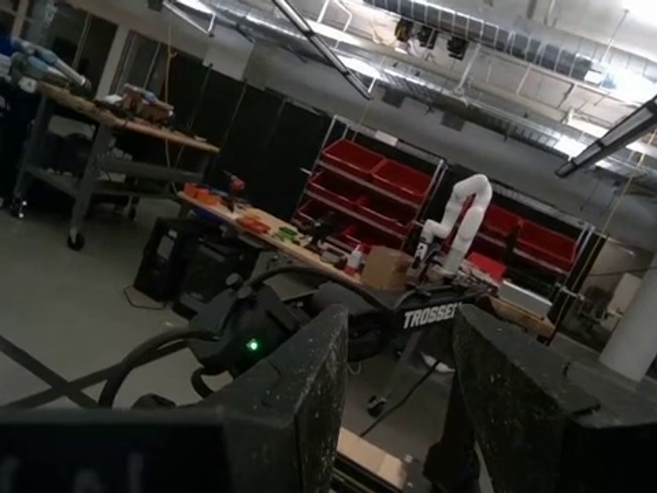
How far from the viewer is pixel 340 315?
9.7cm

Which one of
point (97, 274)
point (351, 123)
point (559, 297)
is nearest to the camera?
point (97, 274)

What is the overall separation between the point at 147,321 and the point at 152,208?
213.6 centimetres

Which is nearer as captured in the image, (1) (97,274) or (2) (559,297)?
(1) (97,274)

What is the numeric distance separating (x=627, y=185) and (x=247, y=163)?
408.2cm

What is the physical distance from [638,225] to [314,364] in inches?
219.84

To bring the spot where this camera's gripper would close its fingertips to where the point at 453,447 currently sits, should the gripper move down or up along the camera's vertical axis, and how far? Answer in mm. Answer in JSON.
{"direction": "down", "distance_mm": 289}

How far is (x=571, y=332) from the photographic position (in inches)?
190.85

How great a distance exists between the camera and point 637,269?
15.122 ft

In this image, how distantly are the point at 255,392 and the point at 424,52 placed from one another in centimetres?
482.9

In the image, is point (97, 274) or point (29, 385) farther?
point (97, 274)

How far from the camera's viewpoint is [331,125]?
15.497 ft

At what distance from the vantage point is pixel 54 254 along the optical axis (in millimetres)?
3206

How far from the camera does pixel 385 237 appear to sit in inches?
153.57

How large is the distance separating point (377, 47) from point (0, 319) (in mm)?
3854

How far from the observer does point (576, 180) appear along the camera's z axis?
15.136 feet

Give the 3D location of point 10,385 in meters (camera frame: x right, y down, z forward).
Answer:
(-1.319, 0.580, 1.942)

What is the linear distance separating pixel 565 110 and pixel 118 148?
155.61 inches

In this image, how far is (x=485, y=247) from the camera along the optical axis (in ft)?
11.871

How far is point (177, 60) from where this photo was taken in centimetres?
489.7

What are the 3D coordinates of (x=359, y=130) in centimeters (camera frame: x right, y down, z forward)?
(33.0, -120.4, 462.6)

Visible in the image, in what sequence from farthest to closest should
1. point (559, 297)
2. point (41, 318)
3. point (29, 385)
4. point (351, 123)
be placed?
1. point (351, 123)
2. point (559, 297)
3. point (41, 318)
4. point (29, 385)

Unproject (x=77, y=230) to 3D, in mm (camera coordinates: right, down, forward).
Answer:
(-1837, -115, 3409)

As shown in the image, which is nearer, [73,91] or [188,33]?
[73,91]

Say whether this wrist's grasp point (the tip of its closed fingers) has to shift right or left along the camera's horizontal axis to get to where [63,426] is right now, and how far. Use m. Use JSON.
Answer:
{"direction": "left", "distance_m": 0.040}

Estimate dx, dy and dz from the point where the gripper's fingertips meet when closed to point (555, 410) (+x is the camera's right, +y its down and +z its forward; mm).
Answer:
(12, 3, -49)

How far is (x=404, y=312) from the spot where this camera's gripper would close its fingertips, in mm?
330
